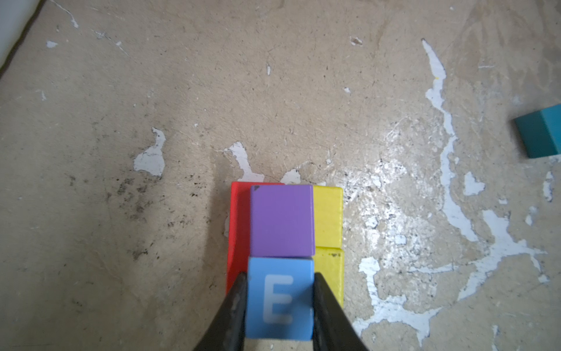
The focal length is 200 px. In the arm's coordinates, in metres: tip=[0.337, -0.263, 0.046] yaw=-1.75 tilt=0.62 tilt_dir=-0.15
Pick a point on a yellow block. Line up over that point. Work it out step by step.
Yellow block: at (328, 195)
Where the gripper would land: (277, 286)
Error right in the picture ≈ 0.027 m
Error up in the picture ≈ 0.041 m
Picture right, in the arm's axes = (cos(yaw), sin(yaw)) = (cos(-1.75), sin(-1.75)) = (-0.178, -0.984)
Picture up, in the arm's axes = (-sin(yaw), cos(yaw)) = (0.984, -0.178)
Move = error right × picture right + error up × picture up = 0.027 × (-0.178, -0.984) + 0.041 × (0.984, -0.178) = (0.036, -0.034) m
New position = tip + move = (0.337, -0.263) + (0.036, -0.034) = (0.373, -0.297) m
Distance to move = √(0.036² + (-0.034)²) = 0.050 m
Lined up before the move (within 0.02 m)? 0.050 ≥ 0.02, so no
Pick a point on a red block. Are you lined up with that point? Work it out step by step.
Red block: at (238, 235)
Where the gripper would land: (277, 286)
Error right in the picture ≈ -0.020 m
Error up in the picture ≈ 0.022 m
Picture right, in the arm's axes = (cos(yaw), sin(yaw)) = (cos(-1.75), sin(-1.75)) = (-0.178, -0.984)
Picture up, in the arm's axes = (-sin(yaw), cos(yaw)) = (0.984, -0.178)
Move = error right × picture right + error up × picture up = -0.020 × (-0.178, -0.984) + 0.022 × (0.984, -0.178) = (0.025, 0.016) m
New position = tip + move = (0.337, -0.263) + (0.025, 0.016) = (0.362, -0.247) m
Distance to move = √(0.025² + 0.016²) = 0.030 m
Lined up (within 0.02 m)? 0.030 ≥ 0.02, so no
